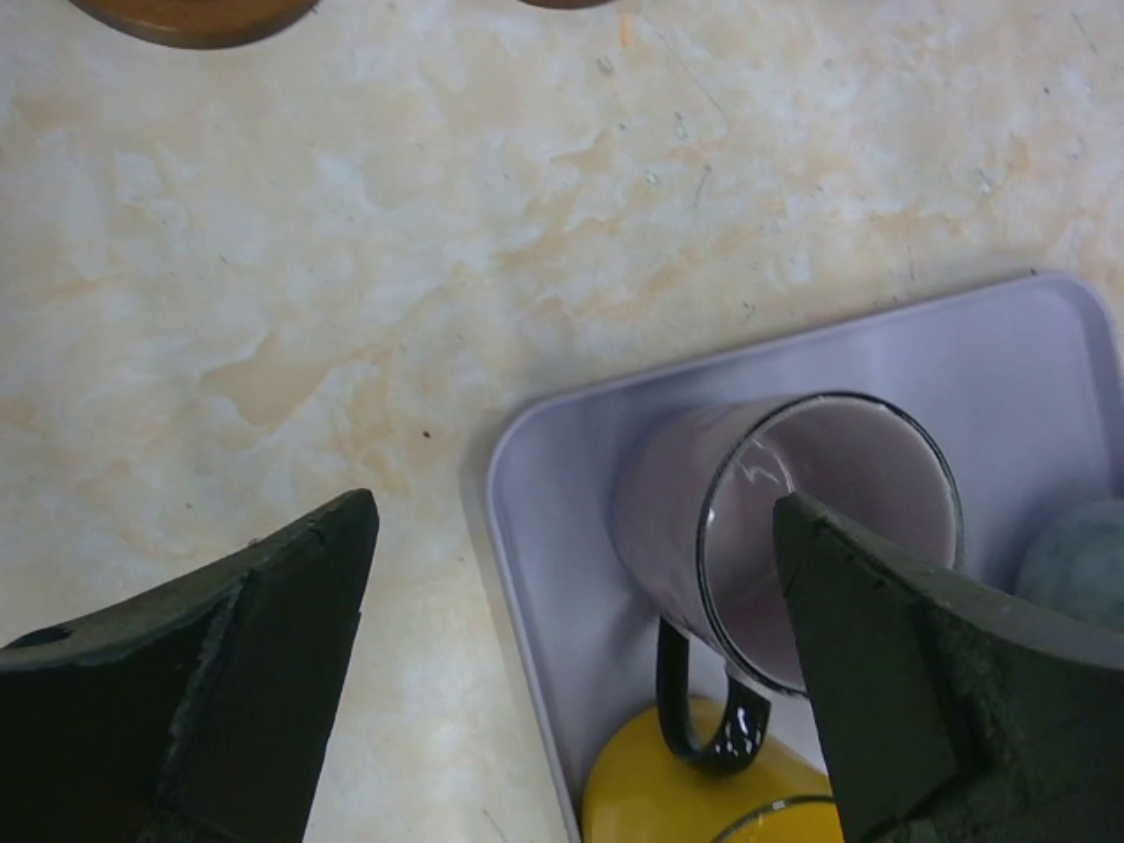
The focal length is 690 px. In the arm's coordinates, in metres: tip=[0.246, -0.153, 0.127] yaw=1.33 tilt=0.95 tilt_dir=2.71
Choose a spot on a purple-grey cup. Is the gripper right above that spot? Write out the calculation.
Purple-grey cup: pixel (677, 501)
Where the gripper would land: (503, 491)
Error right in the image ≈ 0.042 m
Error up in the image ≈ -0.001 m
Image right, in the arm's axes = (cos(yaw), sin(yaw)) = (cos(1.33), sin(1.33)) = (0.238, 0.971)
Image up, in the arm's axes = (-sin(yaw), cos(yaw)) = (-0.971, 0.238)
Move = error right × image right + error up × image up = 0.042 × (0.238, 0.971) + (-0.001) × (-0.971, 0.238) = (0.011, 0.041) m
Goal = tip + move = (0.246, -0.153) + (0.011, 0.041) = (0.257, -0.112) m
Length of the move = √(0.011² + 0.041²) = 0.042 m
Lined up (within 0.02 m)? 0.042 ≥ 0.02, so no
